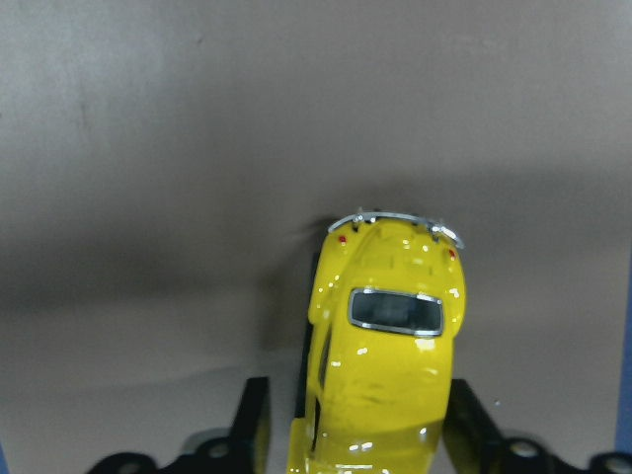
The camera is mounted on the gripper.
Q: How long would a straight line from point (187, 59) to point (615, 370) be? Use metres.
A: about 0.185 m
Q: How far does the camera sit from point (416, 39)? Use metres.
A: about 0.140 m
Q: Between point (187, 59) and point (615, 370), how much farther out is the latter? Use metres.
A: about 0.027 m
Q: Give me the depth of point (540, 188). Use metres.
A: about 0.151 m
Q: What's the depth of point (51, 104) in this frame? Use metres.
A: about 0.144 m
